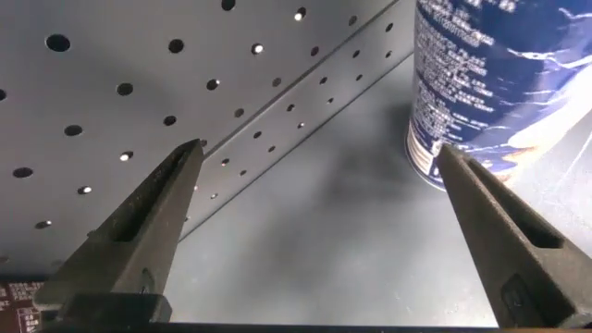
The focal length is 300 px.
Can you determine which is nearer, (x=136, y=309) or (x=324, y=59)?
(x=136, y=309)

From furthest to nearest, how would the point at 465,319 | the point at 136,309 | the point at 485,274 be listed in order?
the point at 465,319
the point at 485,274
the point at 136,309

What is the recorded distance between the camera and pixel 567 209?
165mm

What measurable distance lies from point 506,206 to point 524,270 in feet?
0.067

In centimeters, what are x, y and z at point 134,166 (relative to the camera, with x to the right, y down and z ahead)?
(-7.8, -0.2, 14.5)

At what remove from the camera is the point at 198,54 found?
121mm

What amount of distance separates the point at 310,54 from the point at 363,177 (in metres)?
0.085

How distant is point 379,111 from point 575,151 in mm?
112

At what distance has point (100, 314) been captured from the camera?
60 mm

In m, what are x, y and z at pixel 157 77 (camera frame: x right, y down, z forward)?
(-0.055, -0.037, 0.118)

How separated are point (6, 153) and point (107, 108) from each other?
3.6 cm

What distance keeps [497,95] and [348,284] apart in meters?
0.129

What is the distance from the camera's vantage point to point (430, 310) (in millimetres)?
165

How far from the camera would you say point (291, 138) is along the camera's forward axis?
0.686ft

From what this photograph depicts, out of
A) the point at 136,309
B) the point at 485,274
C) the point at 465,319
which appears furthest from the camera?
the point at 465,319

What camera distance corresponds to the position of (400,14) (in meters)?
0.173

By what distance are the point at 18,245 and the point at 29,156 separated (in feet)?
0.183

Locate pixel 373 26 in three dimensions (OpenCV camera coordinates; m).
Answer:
(0.042, -0.081, 0.169)

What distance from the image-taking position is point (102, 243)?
76 millimetres

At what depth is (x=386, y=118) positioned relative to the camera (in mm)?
206

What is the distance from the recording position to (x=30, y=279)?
0.499 feet

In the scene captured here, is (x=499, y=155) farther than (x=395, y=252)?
No
